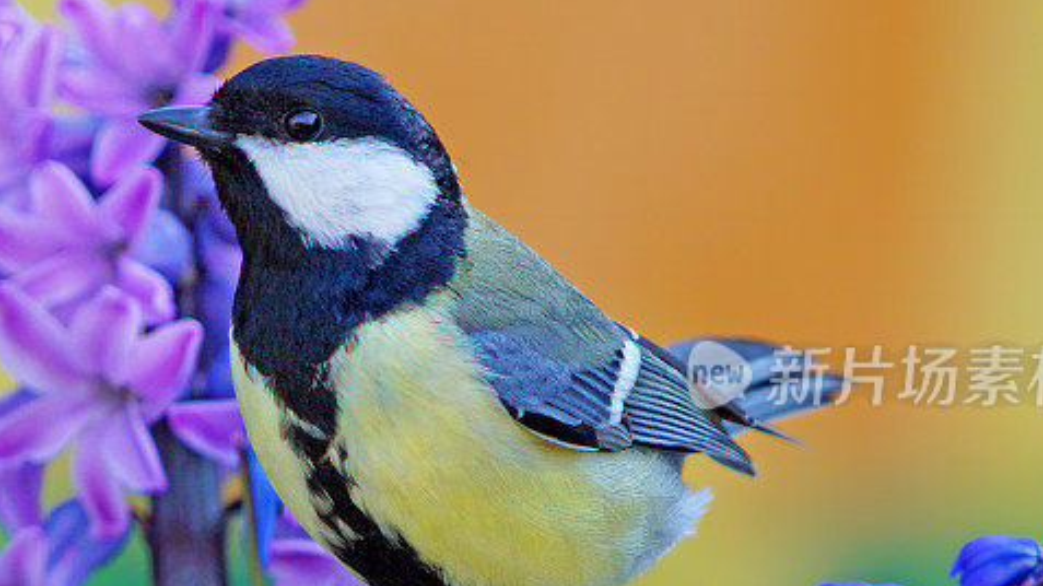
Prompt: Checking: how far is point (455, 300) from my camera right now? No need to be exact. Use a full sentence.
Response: The estimated depth of point (455, 300) from the camera is 37 cm.

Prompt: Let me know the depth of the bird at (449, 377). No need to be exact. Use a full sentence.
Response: The distance from the camera to the bird at (449, 377) comes out to 35 cm.

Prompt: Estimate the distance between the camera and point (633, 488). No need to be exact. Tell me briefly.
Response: The camera is separated from point (633, 488) by 38 cm.

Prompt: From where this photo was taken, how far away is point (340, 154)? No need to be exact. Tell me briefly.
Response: The camera is separated from point (340, 154) by 36 cm.

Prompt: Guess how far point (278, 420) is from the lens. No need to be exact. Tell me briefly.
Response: The z-distance from the camera to point (278, 420) is 35 cm.

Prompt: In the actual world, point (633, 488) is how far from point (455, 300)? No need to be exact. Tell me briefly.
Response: From point (633, 488) to point (455, 300) it is 4 cm.

